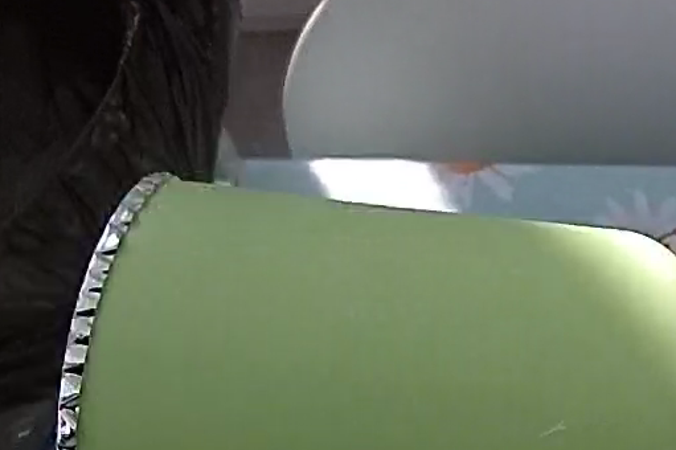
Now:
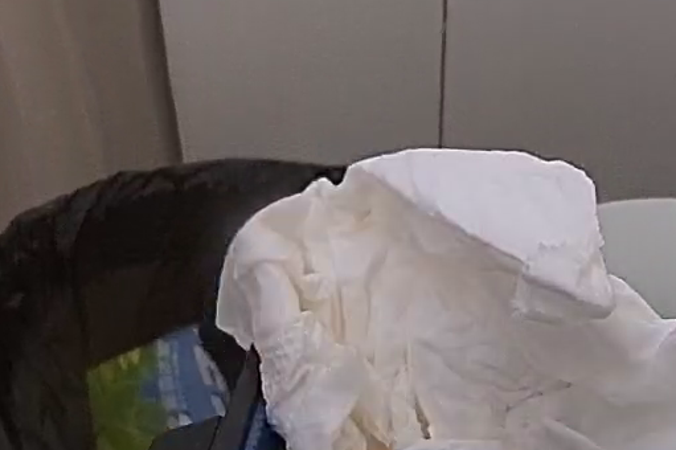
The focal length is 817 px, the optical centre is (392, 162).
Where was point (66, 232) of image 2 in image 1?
out of view
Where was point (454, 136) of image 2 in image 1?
out of view
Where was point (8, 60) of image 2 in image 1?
out of view
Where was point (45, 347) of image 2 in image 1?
out of view
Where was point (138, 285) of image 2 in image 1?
out of view
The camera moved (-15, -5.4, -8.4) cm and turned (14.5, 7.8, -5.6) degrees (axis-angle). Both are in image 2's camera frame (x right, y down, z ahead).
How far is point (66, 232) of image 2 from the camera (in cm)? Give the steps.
In image 1: out of view, so can't triangulate
Depth by eye ≈ 37.0 cm
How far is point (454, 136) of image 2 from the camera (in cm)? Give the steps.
In image 1: out of view, so can't triangulate
Depth by eye ≈ 147.8 cm
